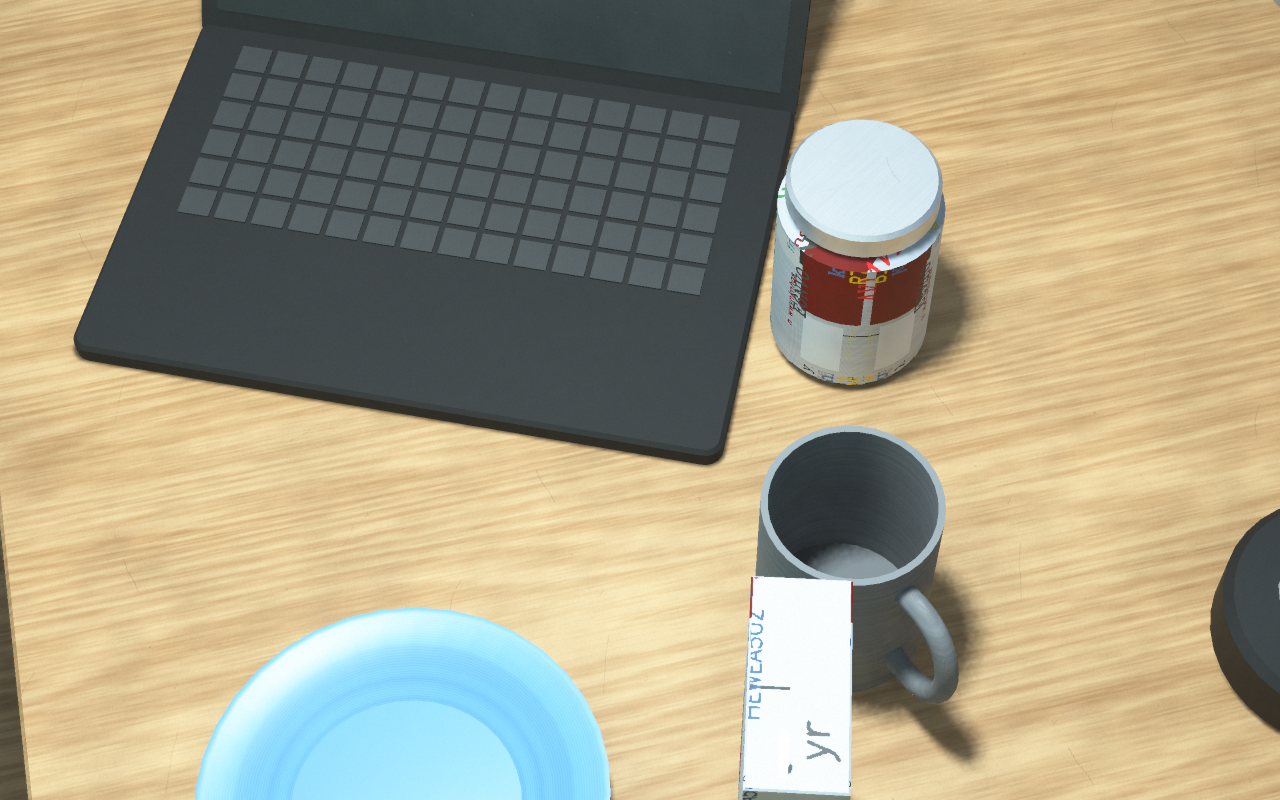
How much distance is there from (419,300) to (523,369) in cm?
6.5

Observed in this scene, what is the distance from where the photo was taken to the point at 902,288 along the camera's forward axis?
3.286 ft

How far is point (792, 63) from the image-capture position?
1130 mm

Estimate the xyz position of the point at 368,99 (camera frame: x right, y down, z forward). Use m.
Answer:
(-0.139, -0.154, 1.150)

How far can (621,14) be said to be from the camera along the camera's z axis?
1.134m

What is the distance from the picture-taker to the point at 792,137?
1149 mm

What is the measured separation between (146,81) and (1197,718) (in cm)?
61.9

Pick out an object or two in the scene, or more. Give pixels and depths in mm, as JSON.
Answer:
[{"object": "box", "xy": [797, 691], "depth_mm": 786}, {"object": "jar", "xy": [856, 251], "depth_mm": 977}]

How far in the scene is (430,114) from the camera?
1.143 m

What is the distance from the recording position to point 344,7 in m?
1.160

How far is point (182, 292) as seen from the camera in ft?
3.560

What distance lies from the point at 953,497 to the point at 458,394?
0.770 feet

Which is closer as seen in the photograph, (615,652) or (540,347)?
(615,652)

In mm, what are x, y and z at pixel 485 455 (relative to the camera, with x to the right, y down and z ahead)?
(-72, 26, 1047)

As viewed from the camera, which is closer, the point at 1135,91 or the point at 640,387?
the point at 640,387

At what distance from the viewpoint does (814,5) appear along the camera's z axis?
119.8cm

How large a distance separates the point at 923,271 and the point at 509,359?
0.659ft

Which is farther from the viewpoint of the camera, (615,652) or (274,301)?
(274,301)
